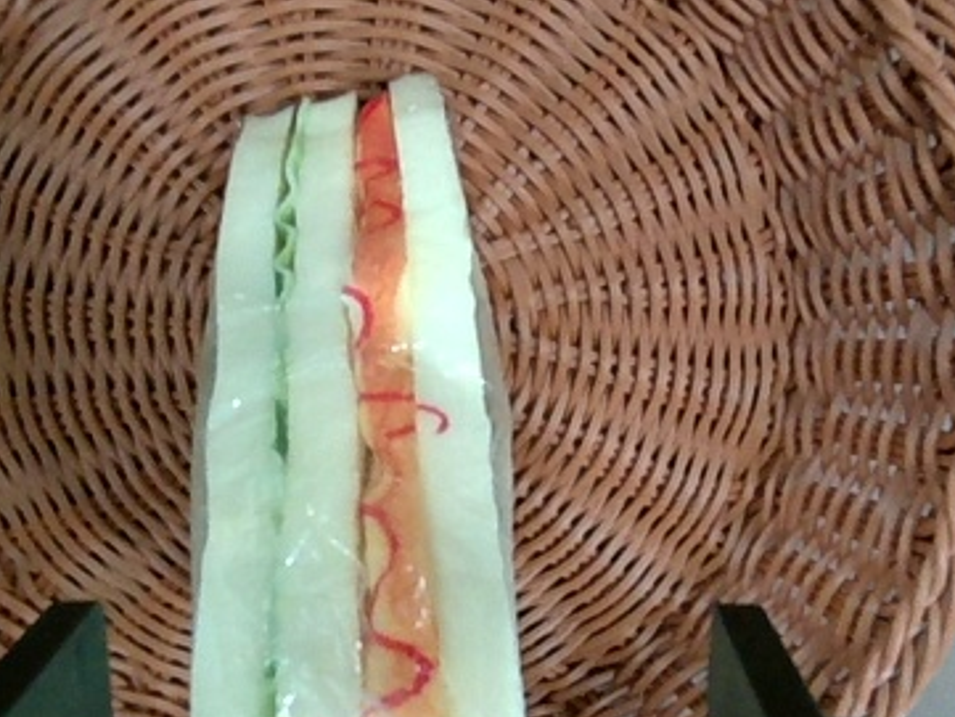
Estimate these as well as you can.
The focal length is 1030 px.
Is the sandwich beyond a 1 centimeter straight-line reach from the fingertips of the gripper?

Yep.

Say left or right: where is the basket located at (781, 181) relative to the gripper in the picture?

Right.

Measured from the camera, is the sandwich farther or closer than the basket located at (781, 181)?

Closer.

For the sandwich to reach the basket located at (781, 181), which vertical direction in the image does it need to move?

Up.

